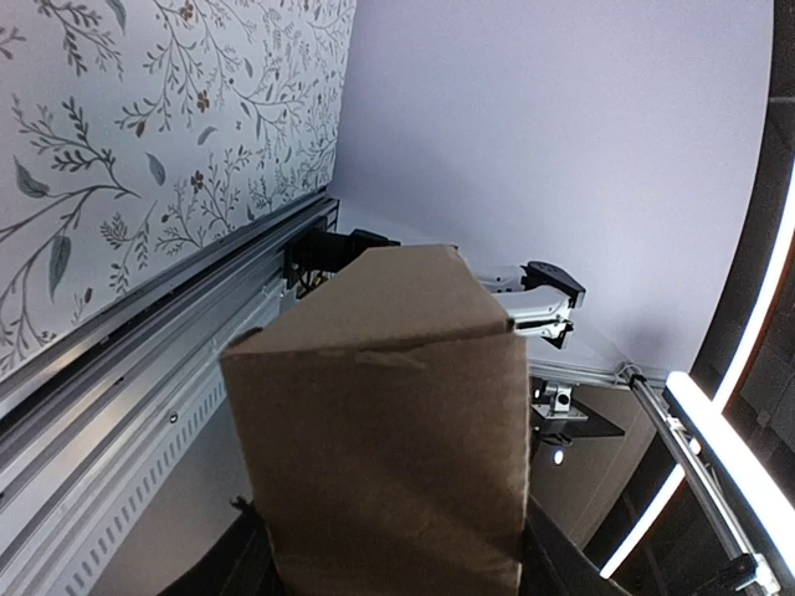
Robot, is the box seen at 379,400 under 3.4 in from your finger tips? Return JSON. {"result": true}
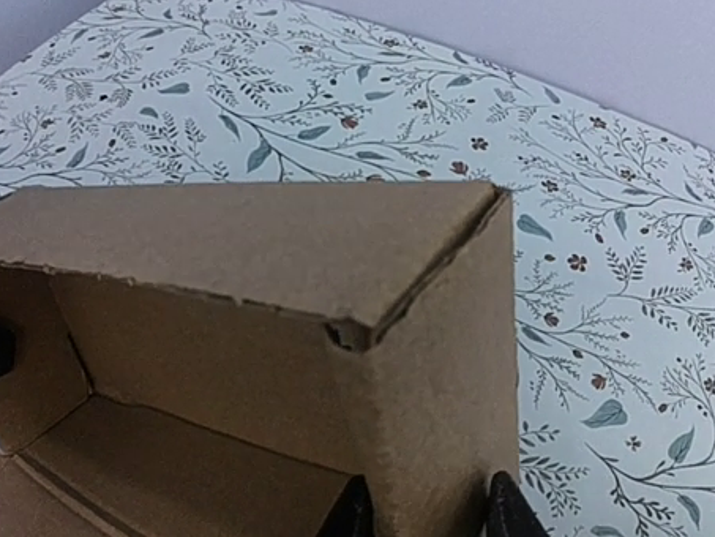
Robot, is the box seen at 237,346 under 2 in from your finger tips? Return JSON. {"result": false}
